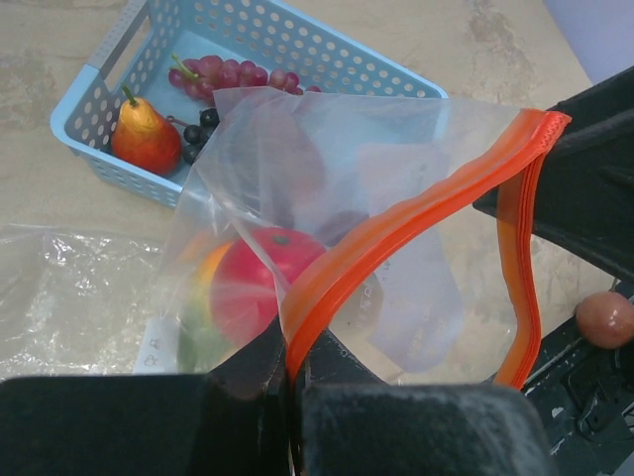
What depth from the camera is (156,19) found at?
340mm

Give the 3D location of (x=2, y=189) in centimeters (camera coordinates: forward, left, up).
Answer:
(32.2, 27.0, 4.4)

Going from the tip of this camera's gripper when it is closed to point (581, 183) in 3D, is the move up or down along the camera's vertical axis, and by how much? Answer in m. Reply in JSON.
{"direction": "up", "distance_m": 0.040}

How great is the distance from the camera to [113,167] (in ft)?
0.93

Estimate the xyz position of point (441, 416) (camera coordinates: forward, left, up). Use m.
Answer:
(0.031, -0.010, -0.014)

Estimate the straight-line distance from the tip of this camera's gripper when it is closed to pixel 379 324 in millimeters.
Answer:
262

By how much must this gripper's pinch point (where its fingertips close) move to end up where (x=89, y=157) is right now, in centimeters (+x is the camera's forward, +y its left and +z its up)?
(12.9, 16.1, 8.6)

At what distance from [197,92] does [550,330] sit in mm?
472

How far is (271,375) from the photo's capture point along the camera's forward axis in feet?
0.25

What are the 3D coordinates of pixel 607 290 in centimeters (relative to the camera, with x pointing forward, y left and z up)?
(50.2, -37.7, -6.4)

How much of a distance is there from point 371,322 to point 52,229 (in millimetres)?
303

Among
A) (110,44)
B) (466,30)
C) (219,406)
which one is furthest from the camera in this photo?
(466,30)

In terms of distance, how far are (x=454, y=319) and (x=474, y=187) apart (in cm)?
35.5

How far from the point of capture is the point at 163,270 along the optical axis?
12.98 inches

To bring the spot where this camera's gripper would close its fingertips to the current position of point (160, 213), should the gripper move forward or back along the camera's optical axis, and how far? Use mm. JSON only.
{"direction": "forward", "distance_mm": 208}

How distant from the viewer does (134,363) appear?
31.1 cm

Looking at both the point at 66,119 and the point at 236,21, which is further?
the point at 236,21

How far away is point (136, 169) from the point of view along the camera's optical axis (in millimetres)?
278

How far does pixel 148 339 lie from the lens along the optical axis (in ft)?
1.04

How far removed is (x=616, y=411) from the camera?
1.458 ft

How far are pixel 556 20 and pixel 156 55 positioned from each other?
25.73 inches

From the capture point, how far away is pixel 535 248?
48.1 cm

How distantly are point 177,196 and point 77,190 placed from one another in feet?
0.36

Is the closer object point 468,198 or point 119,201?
point 468,198

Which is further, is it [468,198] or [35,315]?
[35,315]

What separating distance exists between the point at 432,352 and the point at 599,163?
0.34 meters

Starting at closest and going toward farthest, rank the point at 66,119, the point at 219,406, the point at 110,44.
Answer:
the point at 219,406
the point at 66,119
the point at 110,44
